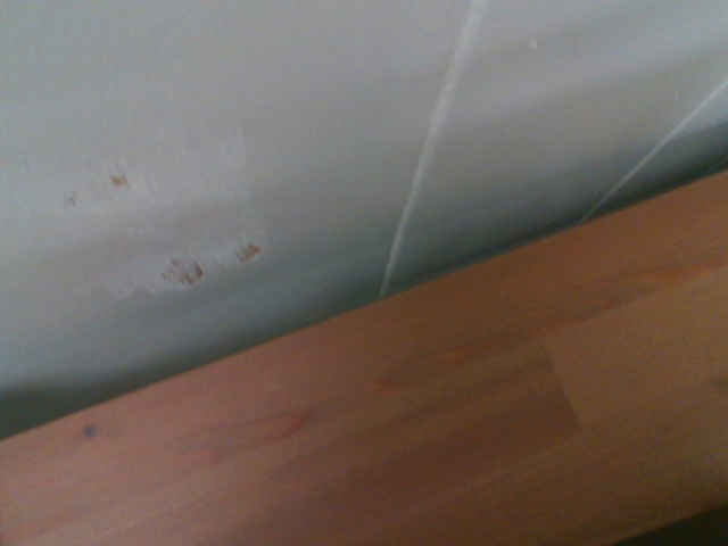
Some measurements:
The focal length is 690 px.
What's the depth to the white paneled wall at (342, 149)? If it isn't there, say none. about 22.2 centimeters
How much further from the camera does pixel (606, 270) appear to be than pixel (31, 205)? about 13.1 centimeters
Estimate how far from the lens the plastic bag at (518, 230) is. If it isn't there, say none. none
